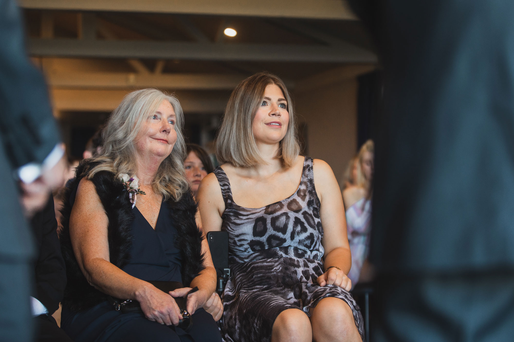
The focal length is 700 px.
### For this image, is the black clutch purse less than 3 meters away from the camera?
Yes

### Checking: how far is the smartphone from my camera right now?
2.31 meters

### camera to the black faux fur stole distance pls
2.08 meters

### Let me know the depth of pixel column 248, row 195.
2.42 meters

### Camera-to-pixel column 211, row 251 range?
2.31 meters

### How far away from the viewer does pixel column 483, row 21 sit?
1.30 meters

